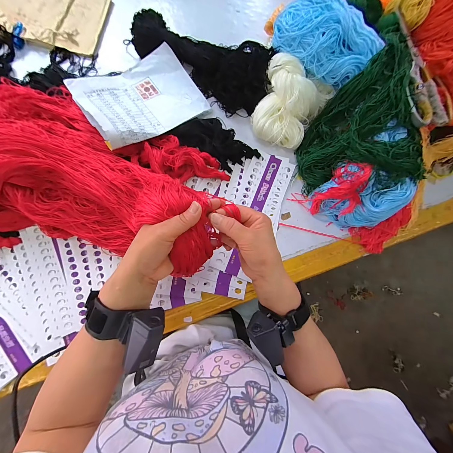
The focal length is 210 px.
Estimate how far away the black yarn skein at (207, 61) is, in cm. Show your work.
Edges: (131, 41), (269, 85)
Actual size ≈ 28.3 cm
Size in pixels = √((269 − 131)² + (85 − 41)²) = 145 px
Distance = focal length × actual size ÷ size in pixels = 210 × 28.3 ÷ 145 = 41.0 cm
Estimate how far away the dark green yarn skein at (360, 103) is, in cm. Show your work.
Edges: (393, 31), (393, 181)
Actual size ≈ 26.7 cm
Size in pixels = 181 − 31 = 150 px
Distance = focal length × actual size ÷ size in pixels = 210 × 26.7 ÷ 150 = 37.4 cm
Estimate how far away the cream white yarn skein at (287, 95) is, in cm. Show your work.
Edges: (302, 65), (255, 135)
Actual size ≈ 15.9 cm
Size in pixels = √((302 − 255)² + (135 − 65)²) = 84 px
Distance = focal length × actual size ÷ size in pixels = 210 × 15.9 ÷ 84 = 39.8 cm
